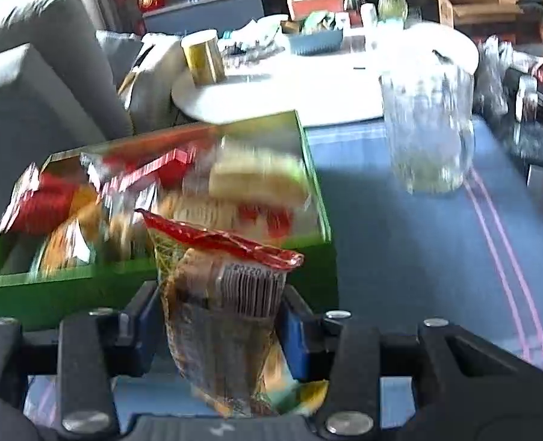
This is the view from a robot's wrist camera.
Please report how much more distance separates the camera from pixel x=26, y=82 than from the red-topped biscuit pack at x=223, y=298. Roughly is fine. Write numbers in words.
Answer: forty-one centimetres
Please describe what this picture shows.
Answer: A robotic gripper holds a clear snack packet with a red top edge in front of an open green box of packaged items, with a glass mug on a blue surface to the right.
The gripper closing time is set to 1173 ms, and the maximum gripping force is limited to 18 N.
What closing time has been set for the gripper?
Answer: The gripper closing time is set to 1173 ms.
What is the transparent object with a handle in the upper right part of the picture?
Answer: A clear glass mug
